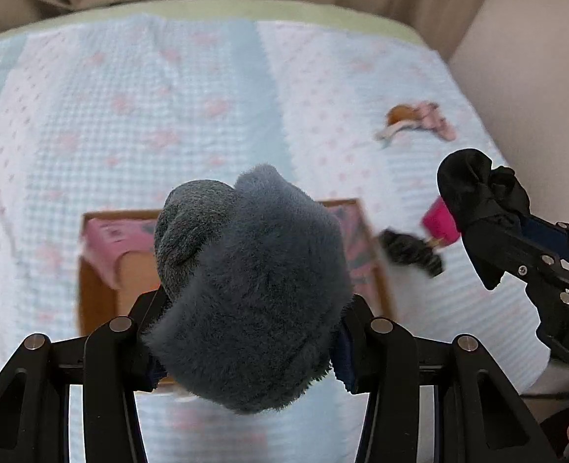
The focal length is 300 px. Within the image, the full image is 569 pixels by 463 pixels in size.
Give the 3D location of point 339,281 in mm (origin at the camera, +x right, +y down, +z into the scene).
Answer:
(17, 15, 92)

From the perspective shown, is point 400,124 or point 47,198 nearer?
point 47,198

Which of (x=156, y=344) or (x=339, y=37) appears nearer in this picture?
(x=156, y=344)

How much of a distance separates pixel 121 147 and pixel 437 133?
531 mm

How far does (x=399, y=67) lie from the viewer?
0.55 meters

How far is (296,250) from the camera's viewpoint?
8.5cm

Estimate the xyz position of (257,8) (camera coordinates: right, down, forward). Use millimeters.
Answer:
(-46, -479, 526)

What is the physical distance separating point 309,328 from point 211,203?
0.05 meters

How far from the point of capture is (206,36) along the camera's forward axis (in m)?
0.46

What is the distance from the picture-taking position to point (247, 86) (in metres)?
0.44

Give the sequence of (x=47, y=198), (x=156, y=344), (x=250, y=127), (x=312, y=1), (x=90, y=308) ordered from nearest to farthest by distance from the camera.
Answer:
1. (x=156, y=344)
2. (x=90, y=308)
3. (x=47, y=198)
4. (x=250, y=127)
5. (x=312, y=1)

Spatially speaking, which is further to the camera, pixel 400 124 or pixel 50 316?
pixel 400 124

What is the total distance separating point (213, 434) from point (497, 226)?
0.32 meters

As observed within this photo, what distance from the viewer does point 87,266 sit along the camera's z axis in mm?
231

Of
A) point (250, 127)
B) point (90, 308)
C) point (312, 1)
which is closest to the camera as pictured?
point (90, 308)

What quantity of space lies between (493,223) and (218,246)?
0.495 ft

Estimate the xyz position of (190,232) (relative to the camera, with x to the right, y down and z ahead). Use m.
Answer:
(-0.029, 0.001, 0.090)

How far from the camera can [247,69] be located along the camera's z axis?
453 mm

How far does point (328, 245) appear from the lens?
3.58 inches

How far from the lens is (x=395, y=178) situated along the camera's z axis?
1.444ft

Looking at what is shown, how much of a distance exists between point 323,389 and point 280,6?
2.376 ft

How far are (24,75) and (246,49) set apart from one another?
0.44 m

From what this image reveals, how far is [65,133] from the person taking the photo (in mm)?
343
